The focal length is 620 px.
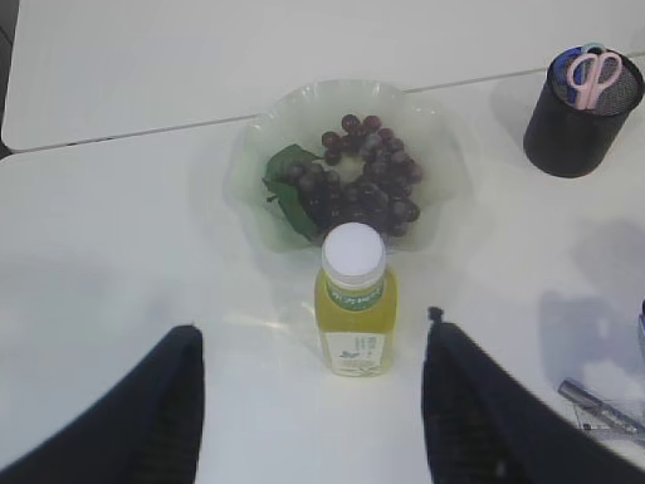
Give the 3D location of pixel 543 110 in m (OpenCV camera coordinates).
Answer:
(0.210, -0.126, 0.590)

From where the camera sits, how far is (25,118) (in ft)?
2.368

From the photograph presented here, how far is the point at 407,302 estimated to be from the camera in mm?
589

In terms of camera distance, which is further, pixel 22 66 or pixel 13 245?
pixel 22 66

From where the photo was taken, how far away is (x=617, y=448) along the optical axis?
0.524 m

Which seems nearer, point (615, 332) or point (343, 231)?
point (343, 231)

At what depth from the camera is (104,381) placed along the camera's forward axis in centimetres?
57.3

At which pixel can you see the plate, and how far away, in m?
(253,151), 0.623 m

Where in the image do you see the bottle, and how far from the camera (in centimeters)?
(355,303), 42.1 centimeters

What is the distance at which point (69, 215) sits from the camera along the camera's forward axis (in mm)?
656

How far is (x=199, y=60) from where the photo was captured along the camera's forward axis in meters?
0.745

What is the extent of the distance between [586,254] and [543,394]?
143mm

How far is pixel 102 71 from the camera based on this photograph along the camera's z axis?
74.8 centimetres

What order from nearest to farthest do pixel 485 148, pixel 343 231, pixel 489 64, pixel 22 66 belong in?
pixel 343 231
pixel 485 148
pixel 489 64
pixel 22 66

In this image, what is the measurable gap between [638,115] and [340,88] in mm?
318

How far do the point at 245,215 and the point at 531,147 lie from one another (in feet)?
0.990

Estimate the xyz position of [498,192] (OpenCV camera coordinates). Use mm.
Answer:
(179, -50, 636)

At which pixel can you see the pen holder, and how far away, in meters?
(581, 116), 0.552 meters

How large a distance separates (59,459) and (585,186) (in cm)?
63.7

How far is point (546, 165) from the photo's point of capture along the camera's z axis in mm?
634
